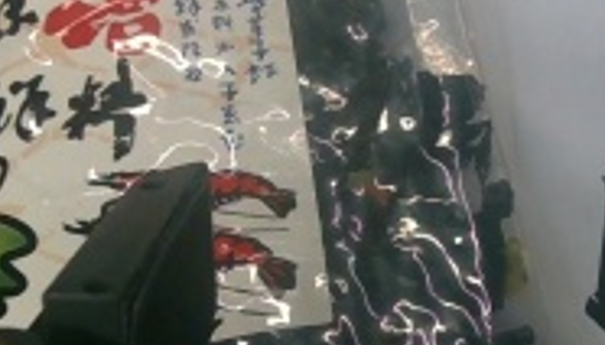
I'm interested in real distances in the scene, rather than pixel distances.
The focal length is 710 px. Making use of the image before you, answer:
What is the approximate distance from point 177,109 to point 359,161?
0.039 m

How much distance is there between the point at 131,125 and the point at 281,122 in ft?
0.099

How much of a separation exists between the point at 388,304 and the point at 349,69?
5.0 centimetres

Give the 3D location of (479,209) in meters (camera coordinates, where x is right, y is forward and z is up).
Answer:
(0.032, 0.126, -0.007)

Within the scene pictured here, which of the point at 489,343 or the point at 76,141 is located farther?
the point at 76,141

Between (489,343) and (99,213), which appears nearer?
(489,343)

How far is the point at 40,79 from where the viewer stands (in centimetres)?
15.4

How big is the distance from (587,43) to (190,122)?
8.9 cm

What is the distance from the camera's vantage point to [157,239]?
0.079 metres

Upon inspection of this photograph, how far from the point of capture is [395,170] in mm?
132

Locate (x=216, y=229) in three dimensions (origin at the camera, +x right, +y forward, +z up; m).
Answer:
(-0.015, 0.129, -0.010)

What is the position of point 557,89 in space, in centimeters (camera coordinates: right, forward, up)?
(5.7, 15.3, 1.8)

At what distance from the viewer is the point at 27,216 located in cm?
13.8

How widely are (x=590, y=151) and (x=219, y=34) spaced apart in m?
0.082

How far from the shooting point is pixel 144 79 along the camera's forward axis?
0.487ft

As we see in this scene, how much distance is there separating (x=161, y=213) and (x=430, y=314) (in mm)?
53

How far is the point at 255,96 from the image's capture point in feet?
0.470

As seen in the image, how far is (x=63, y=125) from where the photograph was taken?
14.7cm

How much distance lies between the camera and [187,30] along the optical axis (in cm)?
15.3

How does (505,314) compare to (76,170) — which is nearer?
(505,314)

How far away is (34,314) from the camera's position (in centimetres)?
12.8
